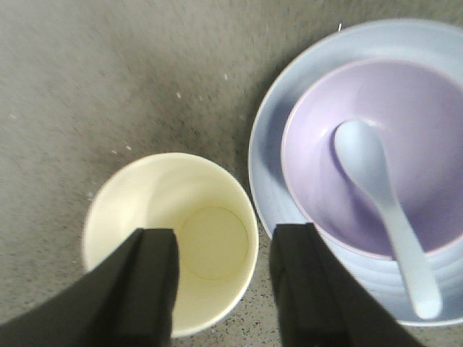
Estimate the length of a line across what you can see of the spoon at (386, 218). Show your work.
Actual size ≈ 15.0 cm
Endpoints: (347, 120), (427, 318)
Size in the image = √((427 − 347)² + (318 − 120)²) = 214 px
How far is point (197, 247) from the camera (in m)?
0.281
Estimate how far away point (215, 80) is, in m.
0.339
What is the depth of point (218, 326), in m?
0.287
